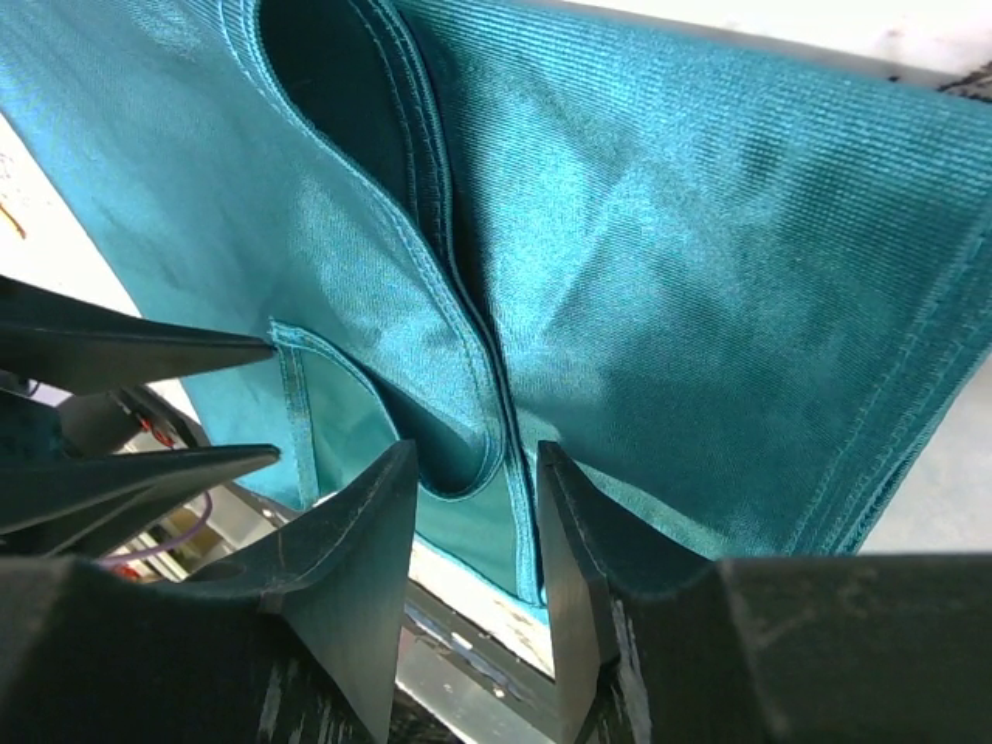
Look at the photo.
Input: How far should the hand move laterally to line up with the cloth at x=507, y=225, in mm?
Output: right 7 millimetres
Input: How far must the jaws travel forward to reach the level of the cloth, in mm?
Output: 10 millimetres
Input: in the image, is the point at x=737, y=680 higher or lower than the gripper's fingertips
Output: lower
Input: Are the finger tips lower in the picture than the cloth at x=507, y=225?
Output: yes
